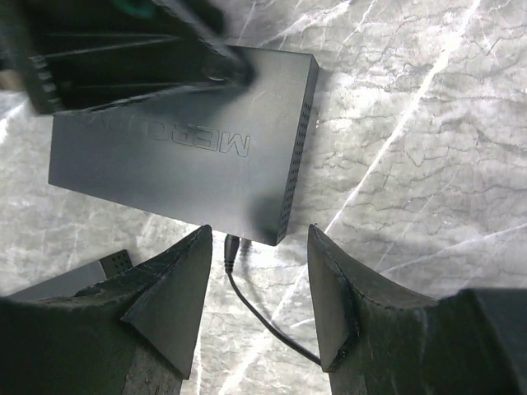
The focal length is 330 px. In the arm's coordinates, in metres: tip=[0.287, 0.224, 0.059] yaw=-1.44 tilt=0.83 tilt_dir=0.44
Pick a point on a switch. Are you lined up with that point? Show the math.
Switch: pixel (181, 164)
Where the gripper would land if lowered straight down: (274, 226)
Offset right in the image ≈ -0.054 m
Offset up in the image ≈ 0.032 m
Image right, in the arm's axes = (cos(yaw), sin(yaw)) = (cos(-1.44), sin(-1.44)) = (0.130, -0.991)
Image up, in the arm's axes = (-sin(yaw), cos(yaw)) = (0.991, 0.130)
Move = offset right · image right + offset up · image up = -0.054 · (0.130, -0.991) + 0.032 · (0.991, 0.130) = (0.025, 0.058) m
Goal = tip + move = (0.287, 0.224) + (0.025, 0.058) = (0.312, 0.282) m
Length of the move = √(0.025² + 0.058²) = 0.063 m
Lined up (within 0.02 m)? 0.063 ≥ 0.02, so no
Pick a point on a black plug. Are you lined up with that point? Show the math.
Black plug: pixel (230, 249)
Where the gripper would land if lowered straight down: (274, 226)
Offset right in the image ≈ -0.032 m
Offset up in the image ≈ -0.019 m
Image right, in the arm's axes = (cos(yaw), sin(yaw)) = (cos(-1.44), sin(-1.44)) = (0.130, -0.991)
Image up, in the arm's axes = (-sin(yaw), cos(yaw)) = (0.991, 0.130)
Move = offset right · image right + offset up · image up = -0.032 · (0.130, -0.991) + (-0.019) · (0.991, 0.130) = (-0.023, 0.029) m
Goal = tip + move = (0.287, 0.224) + (-0.023, 0.029) = (0.264, 0.253) m
Length of the move = √((-0.023)² + 0.029²) = 0.037 m
Lined up (within 0.02 m)? 0.037 ≥ 0.02, so no
